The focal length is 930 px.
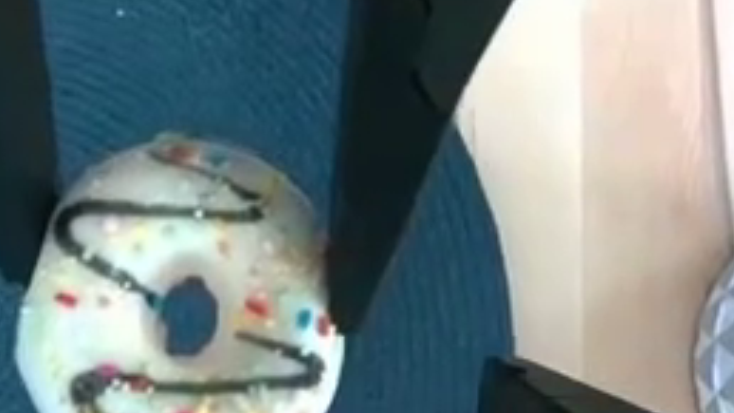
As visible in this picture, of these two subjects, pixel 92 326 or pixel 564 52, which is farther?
pixel 564 52

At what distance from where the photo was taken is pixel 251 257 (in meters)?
0.128

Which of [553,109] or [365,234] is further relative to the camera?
[553,109]

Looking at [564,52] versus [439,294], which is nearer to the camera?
[439,294]

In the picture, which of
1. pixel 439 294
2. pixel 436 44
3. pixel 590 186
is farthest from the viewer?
pixel 590 186

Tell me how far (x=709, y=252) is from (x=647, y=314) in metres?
0.033

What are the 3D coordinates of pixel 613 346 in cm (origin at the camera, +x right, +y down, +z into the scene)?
(8.2, 4.9, 34.5)

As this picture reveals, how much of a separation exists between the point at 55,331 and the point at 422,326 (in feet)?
0.720

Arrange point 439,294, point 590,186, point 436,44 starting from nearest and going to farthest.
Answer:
point 436,44 → point 439,294 → point 590,186

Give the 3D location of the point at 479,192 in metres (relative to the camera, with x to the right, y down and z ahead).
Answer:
(0.037, -0.005, 0.344)

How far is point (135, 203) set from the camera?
12.5cm

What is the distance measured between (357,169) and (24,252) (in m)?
0.048

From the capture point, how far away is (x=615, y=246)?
0.354m

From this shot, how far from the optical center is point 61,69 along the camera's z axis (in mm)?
325

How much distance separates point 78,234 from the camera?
0.403 ft

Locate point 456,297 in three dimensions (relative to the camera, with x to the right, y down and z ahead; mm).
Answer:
(29, 32, 334)

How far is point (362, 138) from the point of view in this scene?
0.375 ft

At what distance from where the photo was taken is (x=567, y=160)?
0.357 m

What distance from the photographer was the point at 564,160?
14.06 inches

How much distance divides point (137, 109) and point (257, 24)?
0.178ft

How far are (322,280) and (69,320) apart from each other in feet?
0.116

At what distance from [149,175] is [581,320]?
0.805 ft

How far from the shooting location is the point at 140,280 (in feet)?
0.411
